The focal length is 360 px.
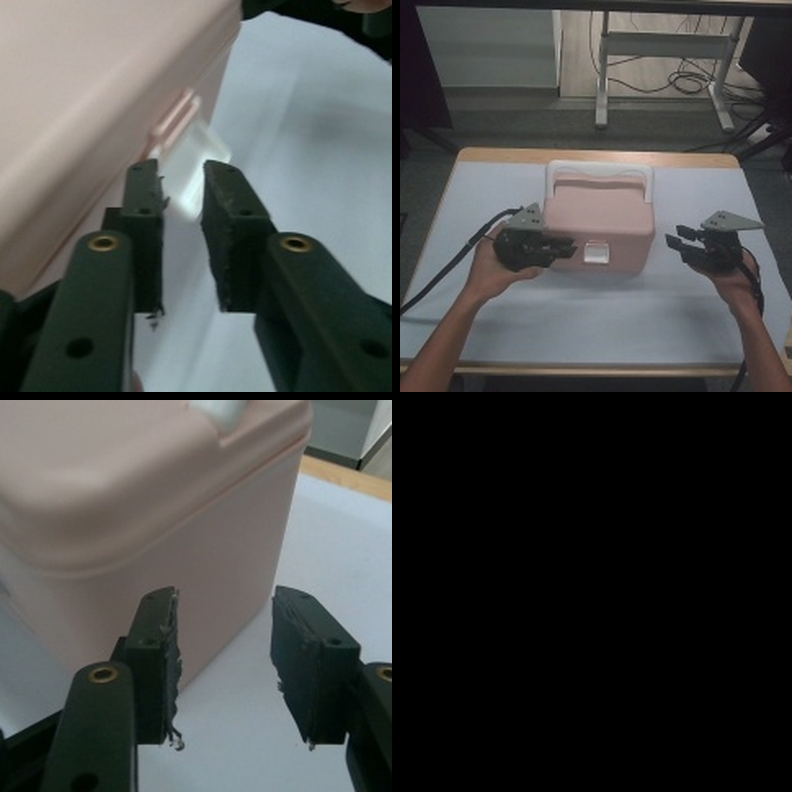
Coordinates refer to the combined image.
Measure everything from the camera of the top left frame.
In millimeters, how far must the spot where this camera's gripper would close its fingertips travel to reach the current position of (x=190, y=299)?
147

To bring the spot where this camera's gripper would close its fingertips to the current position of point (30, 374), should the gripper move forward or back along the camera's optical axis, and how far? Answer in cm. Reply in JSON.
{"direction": "back", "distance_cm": 6.3}

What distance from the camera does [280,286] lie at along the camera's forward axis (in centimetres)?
7.0

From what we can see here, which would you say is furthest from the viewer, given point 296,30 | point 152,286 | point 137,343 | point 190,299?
point 296,30

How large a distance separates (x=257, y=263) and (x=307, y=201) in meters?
0.232

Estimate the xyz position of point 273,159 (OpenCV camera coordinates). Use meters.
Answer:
(0.068, -0.033, 0.326)

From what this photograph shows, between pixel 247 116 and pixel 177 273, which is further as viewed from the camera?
pixel 247 116

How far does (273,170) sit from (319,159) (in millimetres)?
49

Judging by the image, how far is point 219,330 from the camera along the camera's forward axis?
0.745 ft

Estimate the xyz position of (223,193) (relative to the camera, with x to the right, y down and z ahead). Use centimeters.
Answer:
(0.7, -0.1, 9.3)

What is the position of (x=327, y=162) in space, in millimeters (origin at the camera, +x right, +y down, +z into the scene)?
(118, -30, 335)

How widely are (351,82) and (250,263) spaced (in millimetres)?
399

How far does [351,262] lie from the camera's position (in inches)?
10.85

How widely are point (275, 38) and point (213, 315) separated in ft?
1.188

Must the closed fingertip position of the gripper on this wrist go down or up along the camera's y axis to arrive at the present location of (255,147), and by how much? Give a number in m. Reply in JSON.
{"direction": "up", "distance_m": 0.039}

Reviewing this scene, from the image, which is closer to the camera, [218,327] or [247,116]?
[218,327]

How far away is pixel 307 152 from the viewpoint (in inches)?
13.34

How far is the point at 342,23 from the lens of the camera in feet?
1.559

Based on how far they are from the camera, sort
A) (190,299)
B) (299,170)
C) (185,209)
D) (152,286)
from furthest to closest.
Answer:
(299,170), (190,299), (185,209), (152,286)

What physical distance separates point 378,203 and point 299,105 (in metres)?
0.127

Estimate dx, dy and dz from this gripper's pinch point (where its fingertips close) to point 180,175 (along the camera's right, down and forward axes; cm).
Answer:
(0.0, -0.4, 4.8)

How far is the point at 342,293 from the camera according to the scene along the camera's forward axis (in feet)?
0.209

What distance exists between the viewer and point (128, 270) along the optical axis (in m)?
0.066

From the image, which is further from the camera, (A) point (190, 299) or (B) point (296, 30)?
(B) point (296, 30)

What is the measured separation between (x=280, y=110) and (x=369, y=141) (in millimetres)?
90

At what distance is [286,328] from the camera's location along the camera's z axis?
0.074 m

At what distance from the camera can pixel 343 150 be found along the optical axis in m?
0.348
